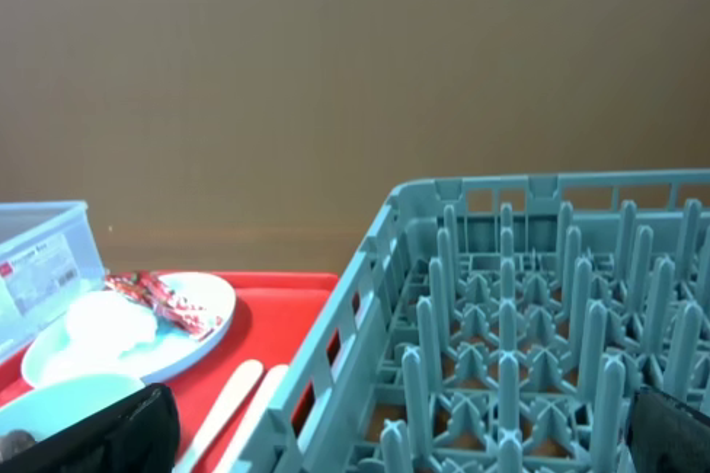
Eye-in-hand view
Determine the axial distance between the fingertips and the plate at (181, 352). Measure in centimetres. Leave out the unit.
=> 26.7
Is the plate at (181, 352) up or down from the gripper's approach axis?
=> down
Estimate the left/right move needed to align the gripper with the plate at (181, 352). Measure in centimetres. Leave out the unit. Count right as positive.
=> -20.1
